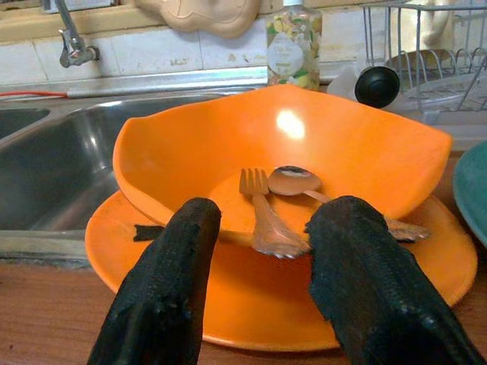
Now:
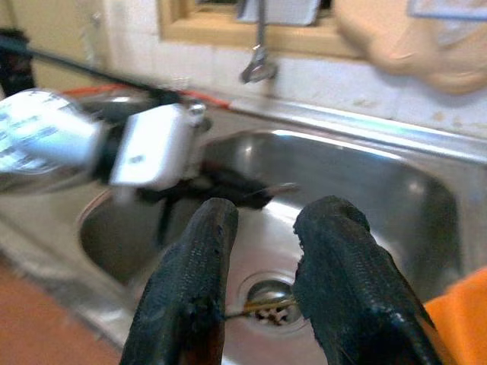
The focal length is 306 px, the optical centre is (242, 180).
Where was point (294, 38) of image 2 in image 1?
[101, 19]
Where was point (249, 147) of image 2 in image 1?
[90, 122]
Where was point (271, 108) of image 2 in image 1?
[105, 86]
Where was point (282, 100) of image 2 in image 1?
[114, 77]
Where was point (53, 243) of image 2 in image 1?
out of view
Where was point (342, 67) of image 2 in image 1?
[150, 35]
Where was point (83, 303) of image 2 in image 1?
out of view
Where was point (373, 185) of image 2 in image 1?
hidden
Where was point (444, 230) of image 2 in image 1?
hidden
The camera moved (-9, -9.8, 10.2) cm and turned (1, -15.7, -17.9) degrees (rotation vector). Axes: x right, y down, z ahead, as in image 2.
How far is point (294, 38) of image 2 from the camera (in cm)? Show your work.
Match in image 1: (101, 19)
Lens distortion: small
With the camera's turn undone = (101, 19) rotated by (-1, 15.7, 17.9) degrees = (243, 15)
Disparity in x = 243 − 294 = -51 px
Pixels from centre = 243 − 242 = 1 px
Depth = (focal length × move right − pixels from centre × move ahead) / disparity = (306 × (-9) − 1 × 10.2) / (-51) = (-2754 − 10.2) / (-51) = -2764.2 / (-51) = 54.2 cm
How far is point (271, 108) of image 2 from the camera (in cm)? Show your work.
Match in image 1: (105, 86)
Lens distortion: small
With the camera's turn undone = (105, 86) rotated by (-1, 15.7, 17.9) degrees = (227, 75)
Disparity in x = 227 − 271 = -44 px
Pixels from centre = 227 − 242 = -15 px
Depth = (focal length × move right − pixels from centre × move ahead) / disparity = (306 × (-9) − (-15) × 10.2) / (-44) = (-2754 − (-153)) / (-44) = -2601 / (-44) = 59.1 cm
